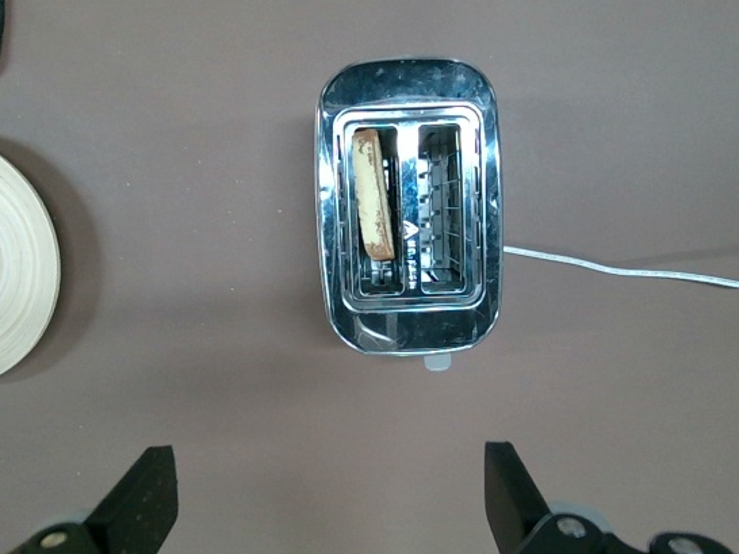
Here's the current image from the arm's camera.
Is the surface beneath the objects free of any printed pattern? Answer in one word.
Yes
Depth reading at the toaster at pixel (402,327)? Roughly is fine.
I'd estimate 451mm.
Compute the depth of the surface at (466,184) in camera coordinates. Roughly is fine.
433mm.
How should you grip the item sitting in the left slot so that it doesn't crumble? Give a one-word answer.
Gently
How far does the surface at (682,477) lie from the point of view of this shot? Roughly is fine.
Roughly 654mm.
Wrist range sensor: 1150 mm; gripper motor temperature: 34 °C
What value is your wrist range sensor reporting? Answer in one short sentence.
The wrist range sensor reports 1150 mm.
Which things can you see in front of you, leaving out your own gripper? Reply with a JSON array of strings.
["toaster", "slice of bread", "white cord", "round pale object"]
